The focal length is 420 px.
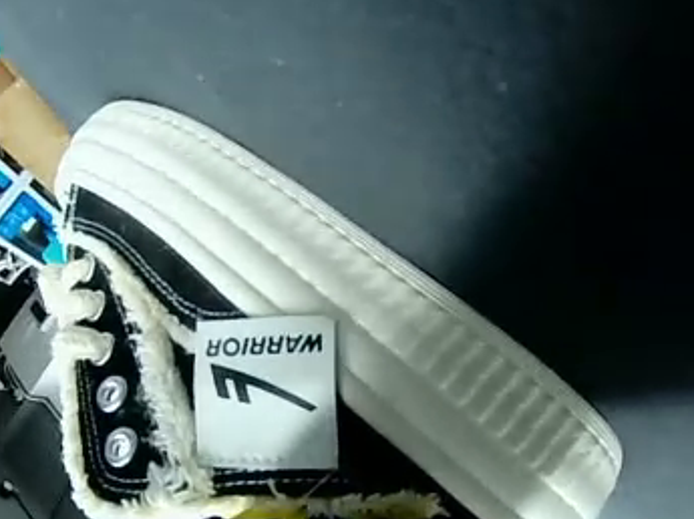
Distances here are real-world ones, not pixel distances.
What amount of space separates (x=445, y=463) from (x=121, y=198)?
0.12 m

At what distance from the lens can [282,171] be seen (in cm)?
11.1

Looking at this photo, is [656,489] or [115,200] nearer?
[656,489]

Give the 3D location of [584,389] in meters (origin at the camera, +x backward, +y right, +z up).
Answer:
(-0.084, 0.056, -0.028)

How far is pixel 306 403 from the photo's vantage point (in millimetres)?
94

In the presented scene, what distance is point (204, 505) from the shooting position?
0.09 m

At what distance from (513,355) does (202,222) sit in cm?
8.7

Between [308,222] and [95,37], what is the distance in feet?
0.35

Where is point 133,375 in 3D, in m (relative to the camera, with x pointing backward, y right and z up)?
(-0.108, -0.062, -0.032)

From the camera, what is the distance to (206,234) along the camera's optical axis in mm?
109

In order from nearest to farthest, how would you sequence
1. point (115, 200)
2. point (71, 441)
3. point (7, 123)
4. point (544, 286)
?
point (544, 286)
point (71, 441)
point (115, 200)
point (7, 123)

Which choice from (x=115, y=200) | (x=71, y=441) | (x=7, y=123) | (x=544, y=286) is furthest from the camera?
(x=7, y=123)

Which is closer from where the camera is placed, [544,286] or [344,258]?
[544,286]

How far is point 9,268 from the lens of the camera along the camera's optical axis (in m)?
2.46

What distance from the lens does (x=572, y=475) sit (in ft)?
0.27

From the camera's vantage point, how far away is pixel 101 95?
177 millimetres

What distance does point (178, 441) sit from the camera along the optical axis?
3.70 inches

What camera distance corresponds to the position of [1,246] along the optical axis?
2268 millimetres

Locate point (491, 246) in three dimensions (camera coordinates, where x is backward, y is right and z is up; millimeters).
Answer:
(-73, 26, 3)

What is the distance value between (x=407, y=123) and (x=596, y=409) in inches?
3.11

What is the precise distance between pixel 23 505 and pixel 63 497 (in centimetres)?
39.6

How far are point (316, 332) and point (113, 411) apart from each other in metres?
0.07
